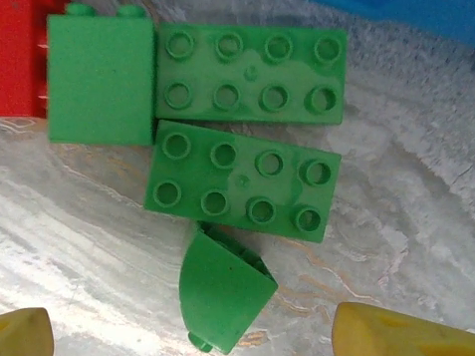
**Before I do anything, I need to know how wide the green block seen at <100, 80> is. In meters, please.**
I'd say 0.03 m.

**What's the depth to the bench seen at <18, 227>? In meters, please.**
Roughly 0.15 m from the viewpoint.

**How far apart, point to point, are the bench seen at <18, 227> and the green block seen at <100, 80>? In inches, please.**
About 3 in.

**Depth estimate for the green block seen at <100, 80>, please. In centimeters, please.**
The green block seen at <100, 80> sits about 12 cm away.

